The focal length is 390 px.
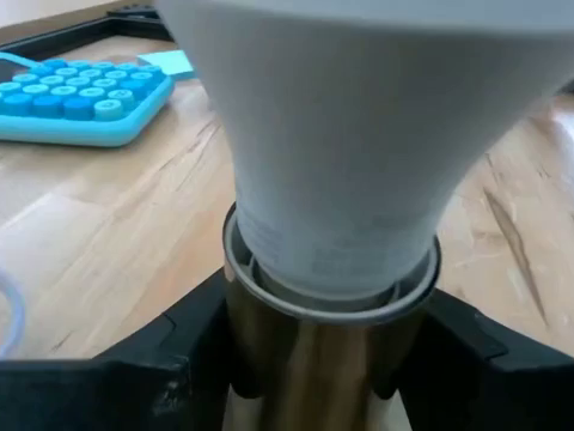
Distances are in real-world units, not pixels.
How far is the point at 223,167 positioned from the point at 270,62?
197 mm

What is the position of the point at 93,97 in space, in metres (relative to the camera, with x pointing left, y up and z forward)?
(0.121, 0.074, 0.239)

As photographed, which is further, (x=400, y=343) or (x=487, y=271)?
(x=487, y=271)

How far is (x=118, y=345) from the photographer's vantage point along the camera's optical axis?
0.203 feet

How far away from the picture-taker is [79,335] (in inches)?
5.39

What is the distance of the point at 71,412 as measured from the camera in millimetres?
35

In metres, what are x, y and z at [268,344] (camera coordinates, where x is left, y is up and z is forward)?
(0.004, -0.025, 0.073)

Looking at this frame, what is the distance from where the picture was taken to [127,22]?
1.544ft

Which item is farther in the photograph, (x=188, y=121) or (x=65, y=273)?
(x=188, y=121)

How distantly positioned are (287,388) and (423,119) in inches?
2.30

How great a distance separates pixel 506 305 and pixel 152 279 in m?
0.146

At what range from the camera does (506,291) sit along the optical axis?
16.4 cm

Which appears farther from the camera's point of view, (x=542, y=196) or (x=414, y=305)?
(x=542, y=196)

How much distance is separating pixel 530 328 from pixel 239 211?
13.7 centimetres

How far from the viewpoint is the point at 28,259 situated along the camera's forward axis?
0.166m

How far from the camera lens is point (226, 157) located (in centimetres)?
24.6

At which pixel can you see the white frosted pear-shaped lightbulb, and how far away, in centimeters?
[370, 132], 4.7 centimeters

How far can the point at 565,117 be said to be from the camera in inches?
12.74
